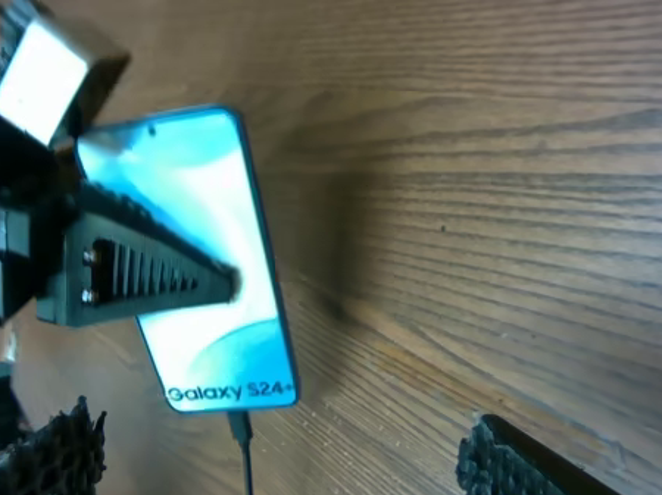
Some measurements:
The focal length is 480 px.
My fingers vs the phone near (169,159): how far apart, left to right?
5.3cm left
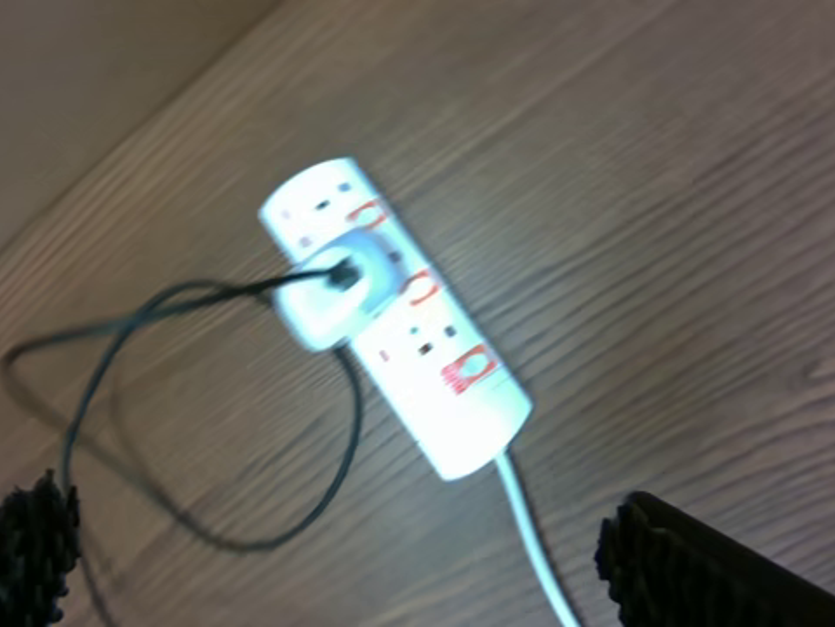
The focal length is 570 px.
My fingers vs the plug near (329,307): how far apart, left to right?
1.5cm left
